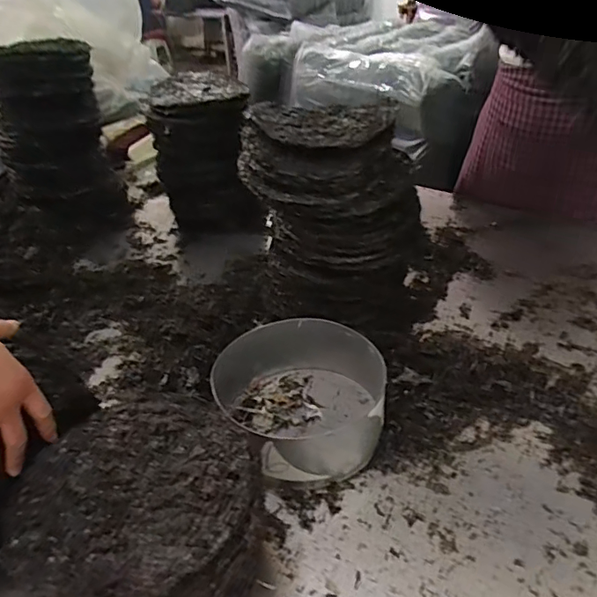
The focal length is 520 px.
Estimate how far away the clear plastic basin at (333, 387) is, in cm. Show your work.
Edge pixels: (209, 384), (387, 384)
True span ≈ 22.1 cm
Span in pixels = 387 - 209 = 178 px
Depth = focal length × true span / span in pixels = 520 × 22.1 / 178 = 64.6 cm
